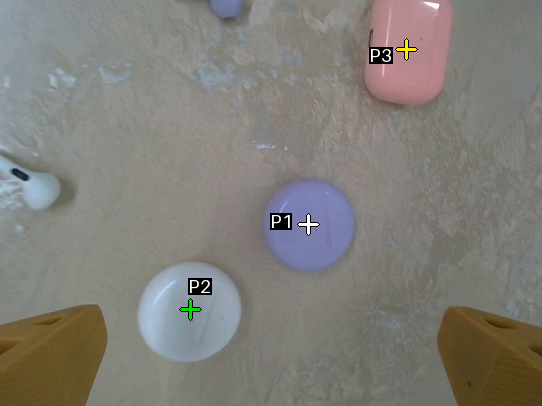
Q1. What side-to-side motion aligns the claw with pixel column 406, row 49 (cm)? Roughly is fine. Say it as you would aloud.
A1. right by seven centimetres

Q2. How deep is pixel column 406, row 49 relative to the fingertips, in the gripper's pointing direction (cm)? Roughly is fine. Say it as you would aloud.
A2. twelve centimetres

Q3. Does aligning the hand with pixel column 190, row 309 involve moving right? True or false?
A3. false

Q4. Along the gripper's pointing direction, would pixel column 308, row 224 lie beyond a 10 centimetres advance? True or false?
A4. false

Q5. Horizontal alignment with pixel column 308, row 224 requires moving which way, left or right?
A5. right

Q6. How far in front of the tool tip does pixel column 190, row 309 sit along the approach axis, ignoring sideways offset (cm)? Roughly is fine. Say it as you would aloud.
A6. five centimetres

